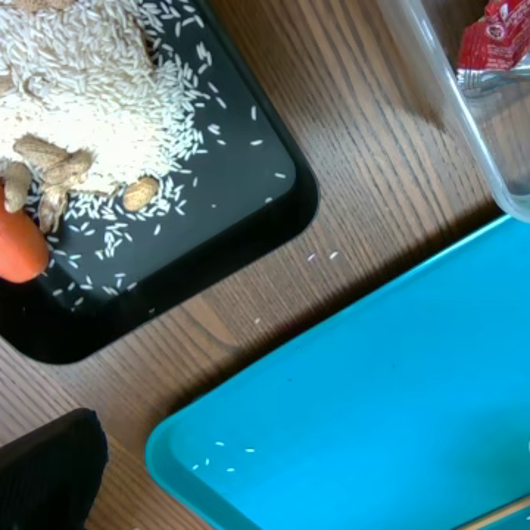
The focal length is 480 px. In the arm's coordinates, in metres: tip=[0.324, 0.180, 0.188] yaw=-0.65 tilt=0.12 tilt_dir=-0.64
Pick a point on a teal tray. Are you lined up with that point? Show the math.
Teal tray: at (362, 433)
Spot straight below the gripper: (289, 174)
Gap right in the picture ≈ 0.049 m
Gap up in the picture ≈ -0.203 m
Picture right, in the arm's axes = (cos(yaw), sin(yaw)) = (cos(-0.65), sin(-0.65)) = (0.796, -0.605)
Picture up, in the arm's axes = (-sin(yaw), cos(yaw)) = (0.605, 0.796)
Move = gap right × picture right + gap up × picture up = 0.049 × (0.796, -0.605) + (-0.203) × (0.605, 0.796) = (-0.084, -0.191) m
New position = tip + move = (0.324, 0.180) + (-0.084, -0.191) = (0.240, -0.011) m
Length of the move = √((-0.084)² + (-0.191)²) = 0.209 m
Lined up (within 0.02 m)? 0.209 ≥ 0.02, so no
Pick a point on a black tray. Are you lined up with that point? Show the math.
Black tray: at (211, 240)
Spot straight below the gripper: (289, 174)
Gap right in the picture ≈ -0.047 m
Gap up in the picture ≈ -0.039 m
Picture right, in the arm's axes = (cos(yaw), sin(yaw)) = (cos(-0.65), sin(-0.65)) = (0.796, -0.605)
Picture up, in the arm's axes = (-sin(yaw), cos(yaw)) = (0.605, 0.796)
Move = gap right × picture right + gap up × picture up = -0.047 × (0.796, -0.605) + (-0.039) × (0.605, 0.796) = (-0.061, -0.003) m
New position = tip + move = (0.324, 0.180) + (-0.061, -0.003) = (0.263, 0.177) m
Length of the move = √((-0.061)² + (-0.003)²) = 0.061 m
Lined up (within 0.02 m)? 0.061 ≥ 0.02, so no
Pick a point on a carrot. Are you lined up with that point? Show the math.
Carrot: at (2, 236)
Spot straight below the gripper: (289, 174)
Gap right in the picture ≈ -0.147 m
Gap up in the picture ≈ -0.020 m
Picture right, in the arm's axes = (cos(yaw), sin(yaw)) = (cos(-0.65), sin(-0.65)) = (0.796, -0.605)
Picture up, in the arm's axes = (-sin(yaw), cos(yaw)) = (0.605, 0.796)
Move = gap right × picture right + gap up × picture up = -0.147 × (0.796, -0.605) + (-0.020) × (0.605, 0.796) = (-0.129, 0.073) m
New position = tip + move = (0.324, 0.180) + (-0.129, 0.073) = (0.195, 0.253) m
Length of the move = √((-0.129)² + 0.073²) = 0.148 m
Lined up (within 0.02 m)? 0.148 ≥ 0.02, so no
